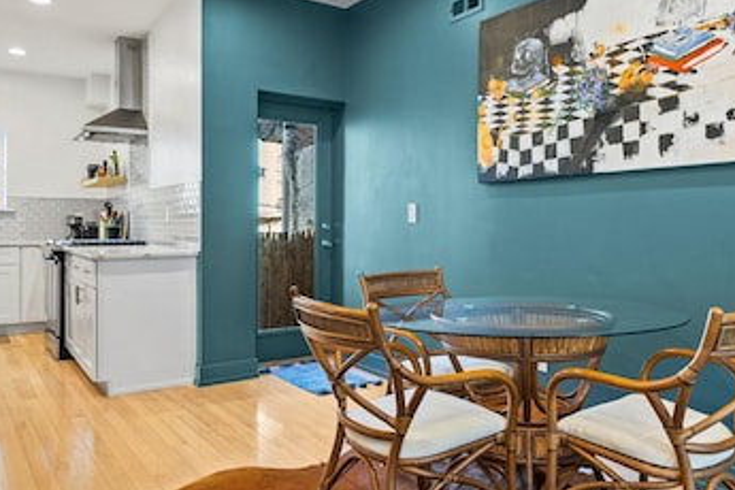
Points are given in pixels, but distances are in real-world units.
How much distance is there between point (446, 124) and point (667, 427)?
259 centimetres

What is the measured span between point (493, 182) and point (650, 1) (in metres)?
1.27

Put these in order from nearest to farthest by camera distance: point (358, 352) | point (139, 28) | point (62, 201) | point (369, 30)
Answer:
point (358, 352) → point (369, 30) → point (139, 28) → point (62, 201)

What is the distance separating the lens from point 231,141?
176 inches

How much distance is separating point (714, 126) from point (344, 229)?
307 centimetres

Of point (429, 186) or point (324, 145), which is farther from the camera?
point (324, 145)

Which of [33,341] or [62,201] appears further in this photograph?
[62,201]

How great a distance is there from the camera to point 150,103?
5478 mm

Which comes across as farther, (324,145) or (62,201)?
(62,201)

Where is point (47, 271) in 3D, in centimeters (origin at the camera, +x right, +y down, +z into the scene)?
(-287, 22, 583)

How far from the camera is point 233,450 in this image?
3.16 m

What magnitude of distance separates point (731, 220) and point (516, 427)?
124 centimetres

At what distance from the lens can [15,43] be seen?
596 cm

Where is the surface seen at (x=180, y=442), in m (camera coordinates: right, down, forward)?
(-0.94, 0.99, 3.29)

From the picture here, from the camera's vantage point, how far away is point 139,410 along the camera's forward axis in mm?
3828

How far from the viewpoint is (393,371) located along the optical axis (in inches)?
71.1

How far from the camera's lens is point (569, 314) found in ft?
7.58

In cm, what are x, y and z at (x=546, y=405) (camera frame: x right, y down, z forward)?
(60, 53, 207)

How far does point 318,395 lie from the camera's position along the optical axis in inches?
161

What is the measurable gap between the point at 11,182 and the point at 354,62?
172 inches

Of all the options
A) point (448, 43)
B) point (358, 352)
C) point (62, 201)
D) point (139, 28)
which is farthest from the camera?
point (62, 201)

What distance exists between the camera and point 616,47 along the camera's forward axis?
281 centimetres

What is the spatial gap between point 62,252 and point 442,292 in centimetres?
345
